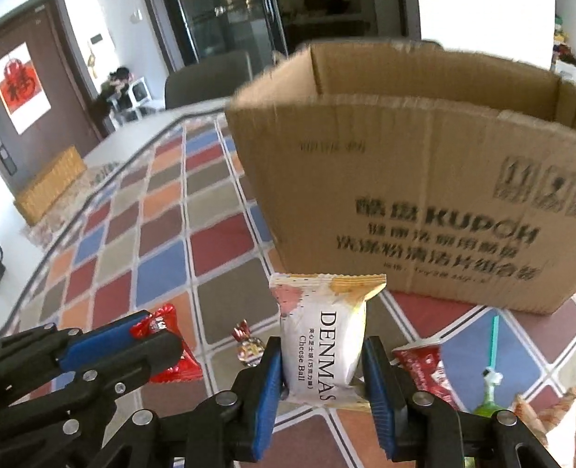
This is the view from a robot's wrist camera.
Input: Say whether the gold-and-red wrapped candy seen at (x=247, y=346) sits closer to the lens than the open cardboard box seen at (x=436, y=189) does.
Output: No
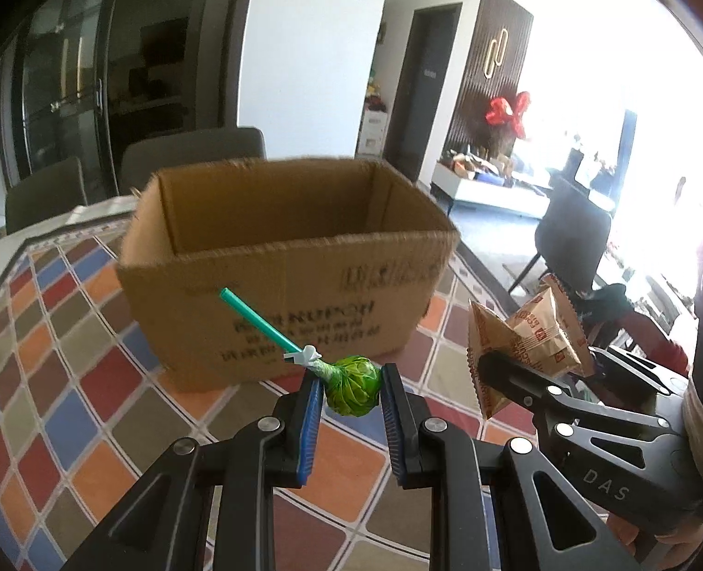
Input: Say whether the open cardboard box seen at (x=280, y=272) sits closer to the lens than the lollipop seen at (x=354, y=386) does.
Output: No
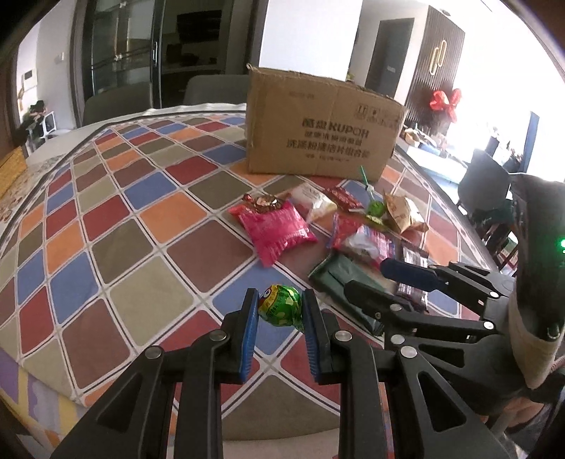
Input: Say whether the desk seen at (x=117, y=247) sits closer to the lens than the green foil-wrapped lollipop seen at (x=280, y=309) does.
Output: No
